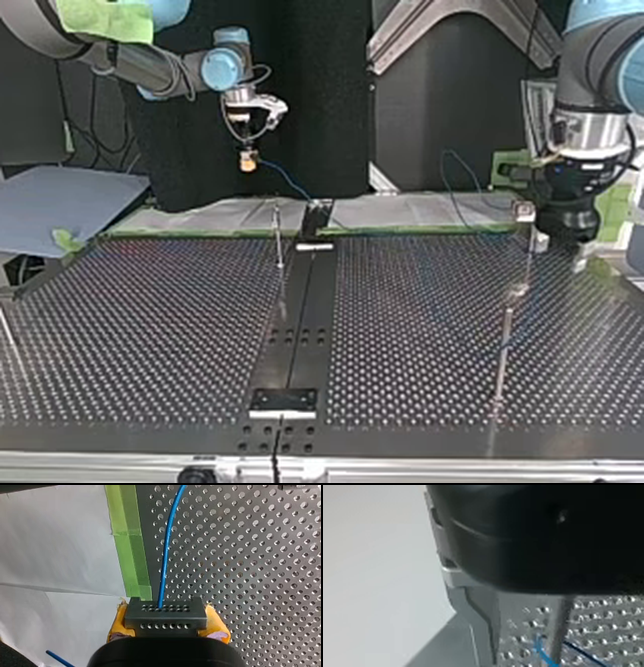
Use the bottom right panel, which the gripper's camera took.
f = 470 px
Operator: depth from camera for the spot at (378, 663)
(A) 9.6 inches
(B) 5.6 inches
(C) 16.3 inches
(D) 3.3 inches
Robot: C
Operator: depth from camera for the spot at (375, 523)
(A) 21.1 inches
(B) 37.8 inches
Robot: A
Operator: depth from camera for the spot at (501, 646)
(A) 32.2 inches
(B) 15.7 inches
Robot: B
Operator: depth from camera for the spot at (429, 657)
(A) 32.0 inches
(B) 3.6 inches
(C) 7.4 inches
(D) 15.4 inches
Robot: D
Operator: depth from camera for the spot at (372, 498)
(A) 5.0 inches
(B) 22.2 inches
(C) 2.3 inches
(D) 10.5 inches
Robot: B
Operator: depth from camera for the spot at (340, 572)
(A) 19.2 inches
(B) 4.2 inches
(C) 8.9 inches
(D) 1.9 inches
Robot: A
